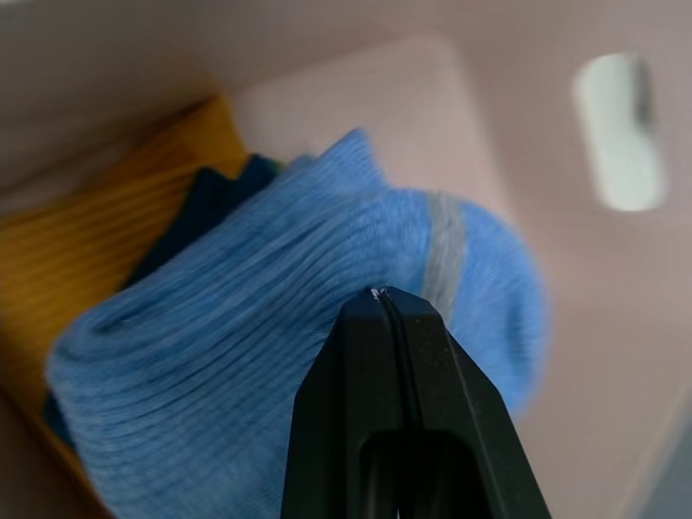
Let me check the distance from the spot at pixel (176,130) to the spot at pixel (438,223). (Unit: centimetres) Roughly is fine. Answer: 9 cm.
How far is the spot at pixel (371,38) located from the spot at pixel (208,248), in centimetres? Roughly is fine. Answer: 12 cm.
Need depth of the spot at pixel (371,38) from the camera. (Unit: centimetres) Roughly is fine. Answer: 16 cm.
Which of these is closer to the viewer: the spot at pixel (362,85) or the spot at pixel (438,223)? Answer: The spot at pixel (438,223).
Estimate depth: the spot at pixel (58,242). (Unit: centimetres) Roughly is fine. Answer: 11 cm.
